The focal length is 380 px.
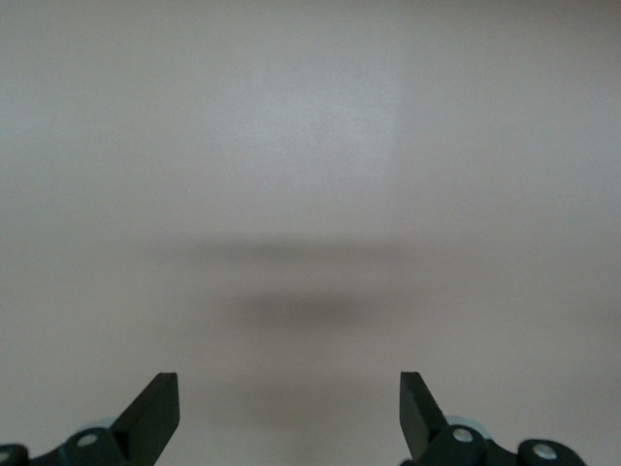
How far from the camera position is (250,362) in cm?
54.8

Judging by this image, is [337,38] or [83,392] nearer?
[337,38]

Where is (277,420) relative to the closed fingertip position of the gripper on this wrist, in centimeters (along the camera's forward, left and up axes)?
(39.9, 4.5, -21.4)

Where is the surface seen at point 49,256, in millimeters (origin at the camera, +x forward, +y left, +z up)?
(520, 368, -27)

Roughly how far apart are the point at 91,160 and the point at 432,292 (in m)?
0.50

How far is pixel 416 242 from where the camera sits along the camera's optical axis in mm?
520

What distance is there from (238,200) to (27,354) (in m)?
0.39

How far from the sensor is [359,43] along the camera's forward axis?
477 millimetres

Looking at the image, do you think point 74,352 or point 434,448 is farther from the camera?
point 74,352

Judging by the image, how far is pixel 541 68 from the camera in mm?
483

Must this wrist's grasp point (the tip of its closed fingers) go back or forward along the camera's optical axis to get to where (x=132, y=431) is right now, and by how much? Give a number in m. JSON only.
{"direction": "back", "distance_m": 0.049}

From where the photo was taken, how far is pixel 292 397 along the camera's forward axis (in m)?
0.56

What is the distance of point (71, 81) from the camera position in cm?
48.2

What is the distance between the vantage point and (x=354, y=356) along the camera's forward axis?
0.55 m

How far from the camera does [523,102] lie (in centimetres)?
49.0

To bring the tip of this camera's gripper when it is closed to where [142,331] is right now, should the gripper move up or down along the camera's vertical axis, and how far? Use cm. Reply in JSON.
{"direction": "down", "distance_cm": 7.3}

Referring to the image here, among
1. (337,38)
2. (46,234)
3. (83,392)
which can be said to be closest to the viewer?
(337,38)

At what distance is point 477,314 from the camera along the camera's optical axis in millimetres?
538

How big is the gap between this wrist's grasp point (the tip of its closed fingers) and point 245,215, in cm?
36.9

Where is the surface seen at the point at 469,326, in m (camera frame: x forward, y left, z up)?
(0.541, -0.225, -0.129)

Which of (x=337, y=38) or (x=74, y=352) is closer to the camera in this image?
(x=337, y=38)

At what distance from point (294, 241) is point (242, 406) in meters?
0.26

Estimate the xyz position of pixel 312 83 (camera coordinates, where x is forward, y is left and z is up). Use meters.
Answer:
(0.485, 0.001, 0.198)

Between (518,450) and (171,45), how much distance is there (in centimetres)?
53.7

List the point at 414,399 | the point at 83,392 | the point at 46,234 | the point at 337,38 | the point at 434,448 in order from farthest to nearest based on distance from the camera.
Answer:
the point at 83,392, the point at 46,234, the point at 337,38, the point at 414,399, the point at 434,448

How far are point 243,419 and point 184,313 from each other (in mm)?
186

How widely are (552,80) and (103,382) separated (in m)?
0.75
